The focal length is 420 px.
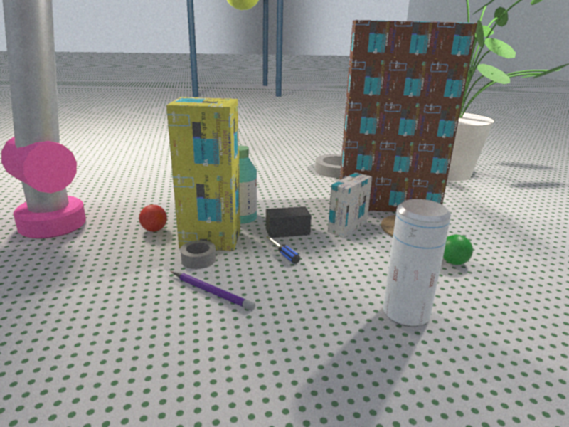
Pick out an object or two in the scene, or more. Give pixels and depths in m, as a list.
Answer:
- box (404, 107): 0.682 m
- can (415, 261): 0.429 m
- ball (153, 218): 0.638 m

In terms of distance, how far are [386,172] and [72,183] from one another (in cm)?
61.4

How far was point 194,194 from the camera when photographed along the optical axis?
578 millimetres

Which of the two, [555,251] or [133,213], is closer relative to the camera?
[555,251]

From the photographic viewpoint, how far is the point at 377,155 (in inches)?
28.21

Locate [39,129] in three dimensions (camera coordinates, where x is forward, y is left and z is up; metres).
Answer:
(0.593, 0.345, 0.118)

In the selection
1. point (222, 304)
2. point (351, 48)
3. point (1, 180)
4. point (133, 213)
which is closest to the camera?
point (222, 304)

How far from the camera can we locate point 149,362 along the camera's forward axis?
40.7 cm

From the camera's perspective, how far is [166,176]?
90.5cm

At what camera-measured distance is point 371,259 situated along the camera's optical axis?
600 mm

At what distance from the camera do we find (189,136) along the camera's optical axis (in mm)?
545

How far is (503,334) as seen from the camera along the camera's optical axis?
457 millimetres

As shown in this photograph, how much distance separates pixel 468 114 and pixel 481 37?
207 millimetres

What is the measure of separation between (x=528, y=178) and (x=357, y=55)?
0.551m

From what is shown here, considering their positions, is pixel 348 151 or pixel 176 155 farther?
pixel 348 151

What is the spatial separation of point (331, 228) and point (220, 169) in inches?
8.24

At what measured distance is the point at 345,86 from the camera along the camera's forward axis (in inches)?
93.18

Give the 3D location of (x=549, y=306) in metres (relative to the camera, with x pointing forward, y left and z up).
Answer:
(0.507, -0.319, -0.112)
